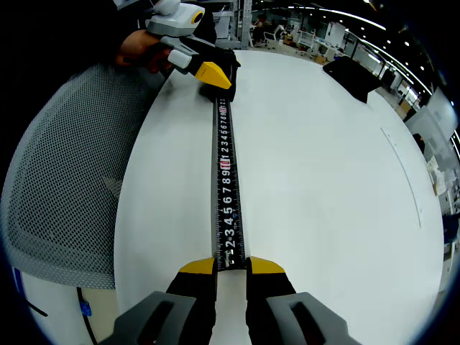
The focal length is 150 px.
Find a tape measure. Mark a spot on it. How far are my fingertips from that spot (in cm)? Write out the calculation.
Where the fingertips would meet: at (236, 252), depth ≈ 12.5 cm
Tape measure: at (228, 238), depth ≈ 11.8 cm
Forward = object depth − fingertip depth = 11.8 − 12.5 = -0.7 cm
Right of the fingertips ≈ -0.6 cm
Down from the fingertips ≈ -1.6 cm
Distance = √(forward² + right² + down²) = √((-0.7)² + (-0.6)² + (-1.6)²) = 1.8 cm
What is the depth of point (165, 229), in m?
0.14
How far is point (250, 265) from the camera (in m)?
0.09
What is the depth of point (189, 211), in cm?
14.6
